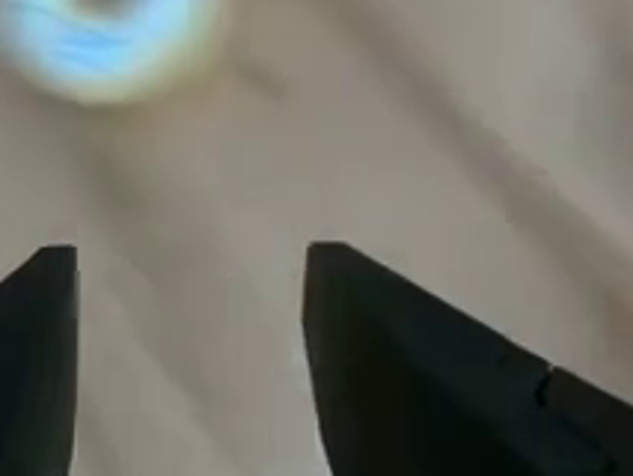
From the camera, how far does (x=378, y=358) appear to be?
0.289ft

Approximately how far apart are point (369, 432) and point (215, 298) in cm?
25.1

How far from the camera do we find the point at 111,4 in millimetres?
336

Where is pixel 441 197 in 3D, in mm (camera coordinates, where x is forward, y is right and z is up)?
(332, 39, 14)

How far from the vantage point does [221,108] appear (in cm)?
35.1

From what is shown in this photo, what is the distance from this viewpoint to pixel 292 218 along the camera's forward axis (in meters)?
0.339

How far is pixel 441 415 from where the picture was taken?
0.077 meters

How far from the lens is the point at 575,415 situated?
0.074 metres

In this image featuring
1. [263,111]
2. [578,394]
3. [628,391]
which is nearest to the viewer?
[578,394]

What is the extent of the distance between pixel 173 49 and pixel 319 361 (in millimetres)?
249

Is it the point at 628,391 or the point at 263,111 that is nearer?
the point at 628,391

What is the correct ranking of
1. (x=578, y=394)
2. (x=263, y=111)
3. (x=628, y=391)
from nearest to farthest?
(x=578, y=394) < (x=628, y=391) < (x=263, y=111)

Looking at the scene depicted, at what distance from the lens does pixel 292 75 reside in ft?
1.143

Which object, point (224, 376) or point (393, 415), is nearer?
point (393, 415)

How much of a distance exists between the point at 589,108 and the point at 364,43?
0.249 ft

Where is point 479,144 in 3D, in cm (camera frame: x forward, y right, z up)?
(33.4, 5.2, 3.1)

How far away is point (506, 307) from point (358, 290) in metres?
0.235

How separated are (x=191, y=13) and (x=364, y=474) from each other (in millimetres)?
265

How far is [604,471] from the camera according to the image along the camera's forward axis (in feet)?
0.219

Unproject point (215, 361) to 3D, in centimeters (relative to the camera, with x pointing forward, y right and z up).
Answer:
(33.5, -3.5, -4.1)

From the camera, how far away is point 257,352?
1.092 feet

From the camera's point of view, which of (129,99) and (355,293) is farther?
(129,99)

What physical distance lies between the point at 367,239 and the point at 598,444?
0.866 feet
